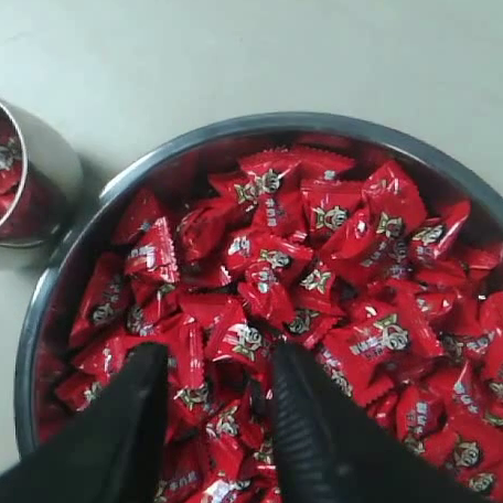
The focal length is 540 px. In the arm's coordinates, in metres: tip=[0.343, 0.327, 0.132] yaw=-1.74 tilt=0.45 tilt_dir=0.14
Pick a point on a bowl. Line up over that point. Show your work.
Bowl: at (54, 282)
Spot straight below the gripper: (256, 326)
Error right in the image ≈ -0.087 m
Error up in the image ≈ 0.019 m
Image right, in the arm's axes = (cos(yaw), sin(yaw)) = (cos(-1.74), sin(-1.74)) = (-0.168, -0.986)
Image up, in the arm's axes = (-sin(yaw), cos(yaw)) = (0.986, -0.168)
Move = error right × image right + error up × image up = -0.087 × (-0.168, -0.986) + 0.019 × (0.986, -0.168) = (0.033, 0.083) m
Target = tip + move = (0.343, 0.327) + (0.033, 0.083) = (0.376, 0.410) m
Length of the move = √(0.033² + 0.083²) = 0.089 m
Lined up to begin with (within 0.02 m)? 0.089 ≥ 0.02, so no
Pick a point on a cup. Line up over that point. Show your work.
Cup: at (54, 159)
Spot straight below the gripper: (256, 326)
Error right in the image ≈ -0.084 m
Error up in the image ≈ 0.070 m
Image right, in the arm's axes = (cos(yaw), sin(yaw)) = (cos(-1.74), sin(-1.74)) = (-0.168, -0.986)
Image up, in the arm's axes = (-sin(yaw), cos(yaw)) = (0.986, -0.168)
Move = error right × image right + error up × image up = -0.084 × (-0.168, -0.986) + 0.070 × (0.986, -0.168) = (0.083, 0.071) m
Target = tip + move = (0.343, 0.327) + (0.083, 0.071) = (0.426, 0.398) m
Length of the move = √(0.083² + 0.071²) = 0.109 m
Lined up to begin with (within 0.02 m)? 0.109 ≥ 0.02, so no
